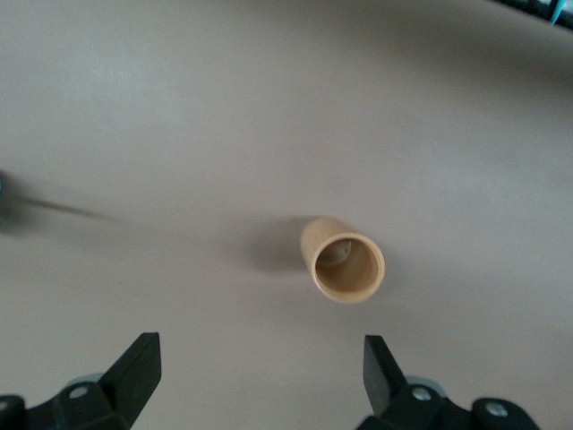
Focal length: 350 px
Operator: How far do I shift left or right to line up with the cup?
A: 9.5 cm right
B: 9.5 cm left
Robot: A
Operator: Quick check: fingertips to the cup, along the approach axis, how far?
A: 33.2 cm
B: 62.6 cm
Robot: A
